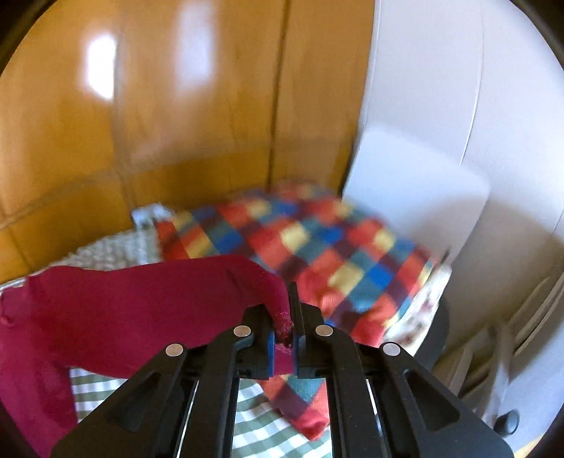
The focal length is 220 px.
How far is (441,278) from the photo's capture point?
35.5cm

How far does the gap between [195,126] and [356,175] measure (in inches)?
24.17

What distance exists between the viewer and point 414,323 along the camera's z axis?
0.294 metres

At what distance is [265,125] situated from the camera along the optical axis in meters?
0.507

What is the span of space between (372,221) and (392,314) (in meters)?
0.229

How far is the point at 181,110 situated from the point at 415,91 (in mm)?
708

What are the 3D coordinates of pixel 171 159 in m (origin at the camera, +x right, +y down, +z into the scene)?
(-0.242, -0.168, 0.418)

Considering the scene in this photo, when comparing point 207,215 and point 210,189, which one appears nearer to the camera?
point 207,215

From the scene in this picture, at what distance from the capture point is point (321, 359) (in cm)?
6.6

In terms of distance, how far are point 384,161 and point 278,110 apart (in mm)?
427

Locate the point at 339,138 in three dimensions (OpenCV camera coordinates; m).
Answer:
(0.201, -0.337, 0.688)

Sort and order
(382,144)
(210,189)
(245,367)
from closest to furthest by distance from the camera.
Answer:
(245,367) → (210,189) → (382,144)

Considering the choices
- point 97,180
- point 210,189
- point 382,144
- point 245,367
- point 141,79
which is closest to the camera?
point 245,367

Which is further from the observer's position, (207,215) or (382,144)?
(382,144)

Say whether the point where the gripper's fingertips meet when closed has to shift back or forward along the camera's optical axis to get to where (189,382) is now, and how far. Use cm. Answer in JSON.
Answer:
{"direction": "back", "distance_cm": 7.3}

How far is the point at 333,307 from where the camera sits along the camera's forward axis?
267mm

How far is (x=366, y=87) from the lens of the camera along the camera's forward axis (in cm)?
61.0

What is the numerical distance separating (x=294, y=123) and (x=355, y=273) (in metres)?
0.445

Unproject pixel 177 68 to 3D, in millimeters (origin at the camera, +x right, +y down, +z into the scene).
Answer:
(-208, -333, 301)

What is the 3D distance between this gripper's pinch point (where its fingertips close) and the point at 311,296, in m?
0.161

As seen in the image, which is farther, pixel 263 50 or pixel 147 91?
pixel 263 50

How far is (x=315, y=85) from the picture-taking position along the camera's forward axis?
0.509 metres

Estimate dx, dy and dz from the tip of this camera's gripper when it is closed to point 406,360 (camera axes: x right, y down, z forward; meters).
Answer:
(0.040, 0.005, -0.075)

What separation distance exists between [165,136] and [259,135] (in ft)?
0.786

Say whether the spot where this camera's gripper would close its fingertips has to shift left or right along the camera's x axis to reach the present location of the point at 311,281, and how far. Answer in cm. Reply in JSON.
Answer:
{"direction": "right", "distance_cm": 4.1}

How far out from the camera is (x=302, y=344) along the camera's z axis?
0.234 feet

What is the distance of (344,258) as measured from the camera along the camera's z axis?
0.339 meters
